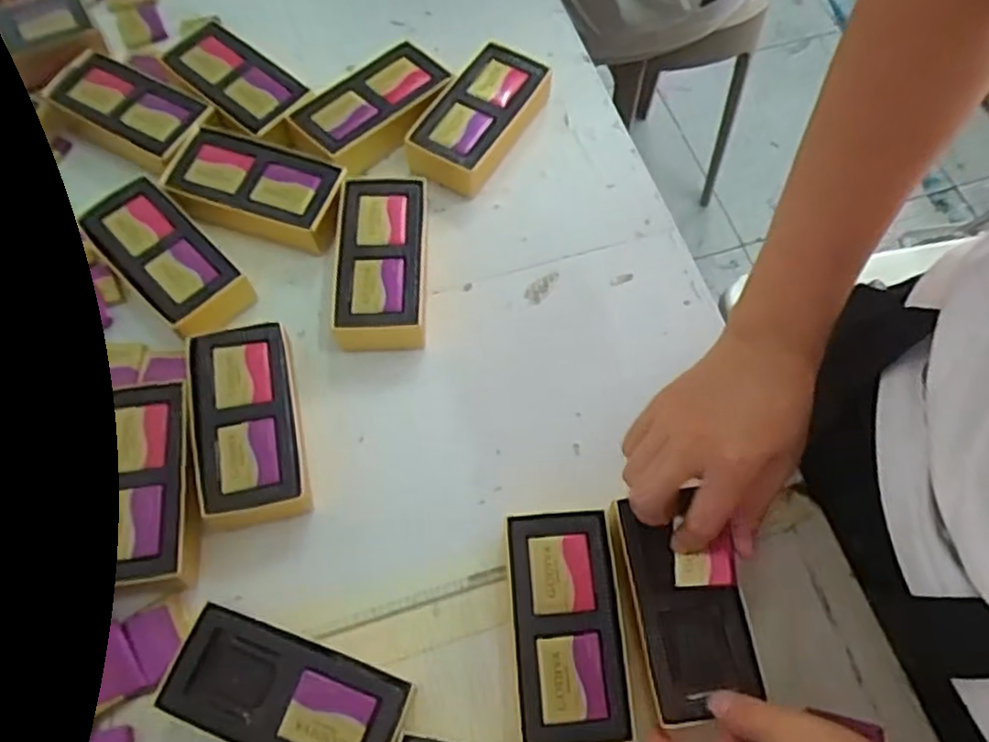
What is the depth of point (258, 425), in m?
0.414
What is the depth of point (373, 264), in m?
0.466
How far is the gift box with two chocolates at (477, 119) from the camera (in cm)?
53.3
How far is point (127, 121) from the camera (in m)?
0.518
